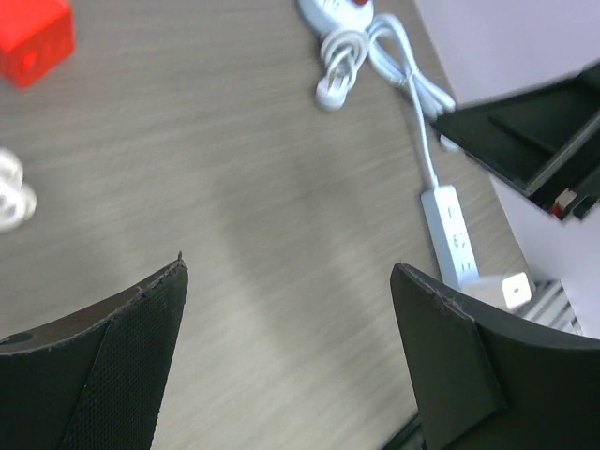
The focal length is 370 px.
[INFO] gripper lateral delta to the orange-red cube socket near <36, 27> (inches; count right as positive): -7.1
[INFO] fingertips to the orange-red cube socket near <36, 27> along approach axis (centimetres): 18.9
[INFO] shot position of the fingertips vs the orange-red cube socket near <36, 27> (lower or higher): lower
